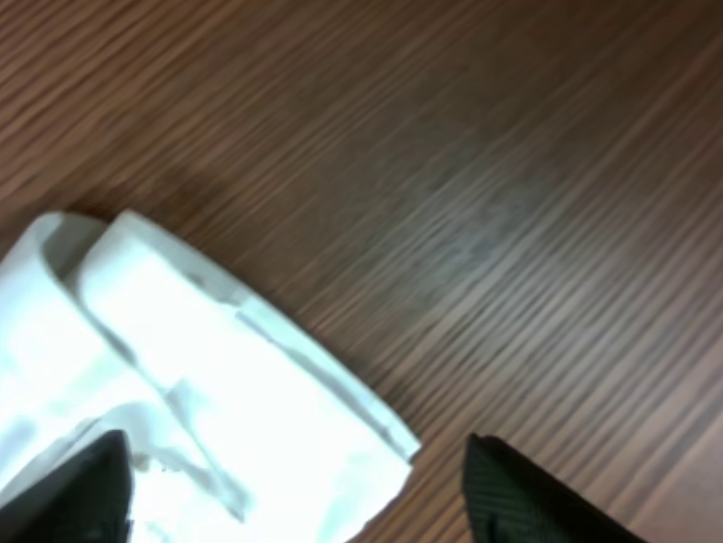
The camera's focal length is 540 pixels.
TCP to the white cloth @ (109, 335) along tool axis (centimeters): 5
gripper lateral delta to the white cloth (centimeters; use signs: + is left): +6
